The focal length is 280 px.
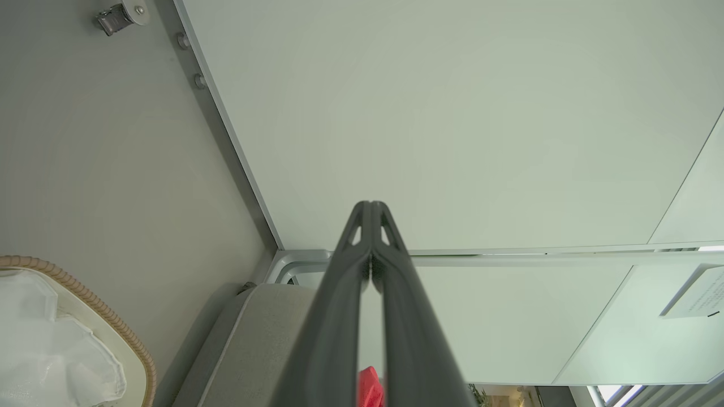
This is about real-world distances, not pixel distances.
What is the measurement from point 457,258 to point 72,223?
886 millimetres

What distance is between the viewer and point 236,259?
2.607ft

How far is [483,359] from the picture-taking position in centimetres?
116.2

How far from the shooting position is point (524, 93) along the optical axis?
0.556 metres

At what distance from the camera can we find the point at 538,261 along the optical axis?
80.5 centimetres

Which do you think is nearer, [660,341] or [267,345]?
[267,345]

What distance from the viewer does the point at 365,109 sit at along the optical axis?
2.050 feet

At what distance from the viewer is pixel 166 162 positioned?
576mm

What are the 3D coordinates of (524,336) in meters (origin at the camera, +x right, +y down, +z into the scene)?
(0.622, 0.538, 1.027)

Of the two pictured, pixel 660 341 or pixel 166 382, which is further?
pixel 660 341

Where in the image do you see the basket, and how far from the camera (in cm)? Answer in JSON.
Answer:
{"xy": [101, 316], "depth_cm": 30.9}

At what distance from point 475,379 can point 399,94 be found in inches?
52.19

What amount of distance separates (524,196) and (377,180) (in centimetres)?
37.7

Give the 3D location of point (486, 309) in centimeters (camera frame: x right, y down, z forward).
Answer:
(43.9, 40.3, 95.9)

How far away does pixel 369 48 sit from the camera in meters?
0.550

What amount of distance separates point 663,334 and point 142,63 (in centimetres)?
176.9

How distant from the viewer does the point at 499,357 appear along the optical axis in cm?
113.5

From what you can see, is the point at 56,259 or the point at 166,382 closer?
the point at 56,259
